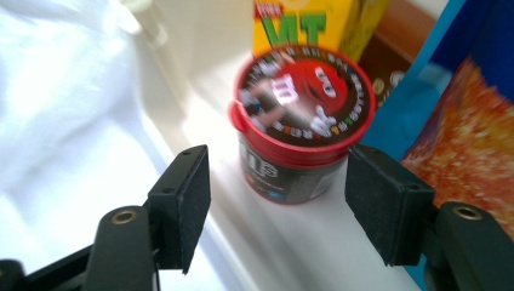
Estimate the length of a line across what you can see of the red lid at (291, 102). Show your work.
Real size ~ 5.1 cm
Endpoints: (236, 84), (368, 128)
Size in pixels = sqrt((368 - 236)**2 + (128 - 84)**2) = 139 px
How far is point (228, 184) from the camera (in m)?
0.177
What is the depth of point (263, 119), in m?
0.112
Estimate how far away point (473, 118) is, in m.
0.090
